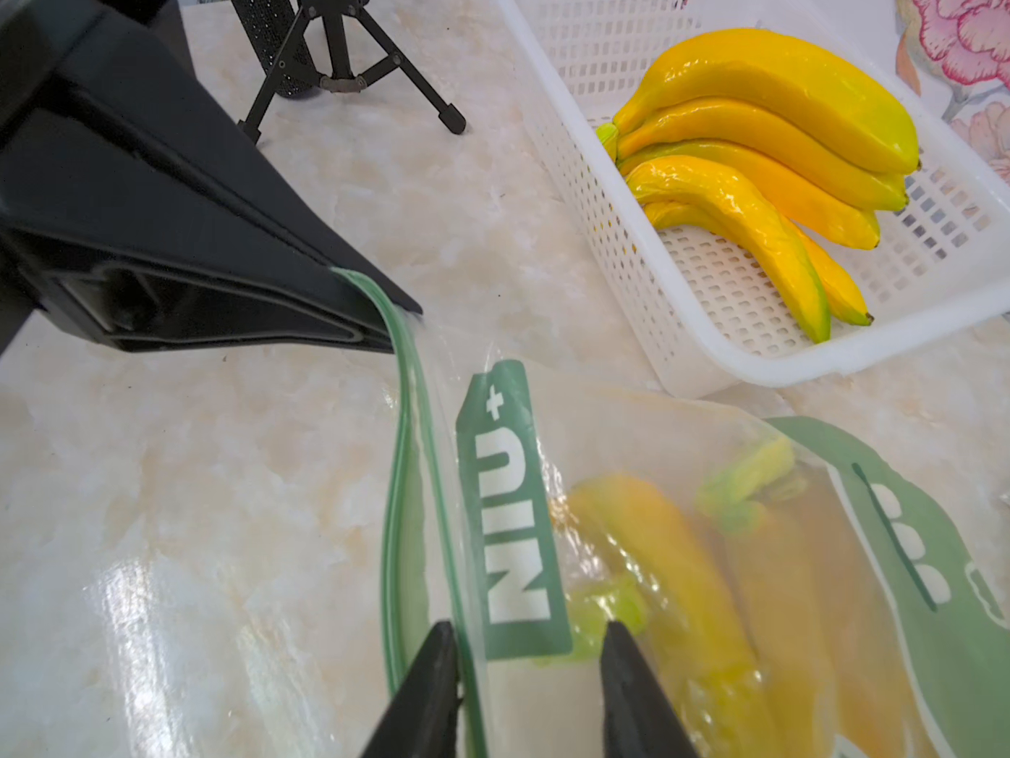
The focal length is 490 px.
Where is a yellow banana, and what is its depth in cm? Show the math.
Pixel: (728, 119)
Edge pixels: (644, 121), (902, 176)
Size in pixels = √((902 − 644)² + (176 − 121)²) = 264 px
Actual size ≈ 16.8 cm
Depth = focal length × actual size / size in pixels = 490 × 16.8 / 264 = 31.2 cm
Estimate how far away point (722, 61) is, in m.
0.32
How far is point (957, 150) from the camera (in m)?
0.33
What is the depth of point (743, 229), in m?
0.34
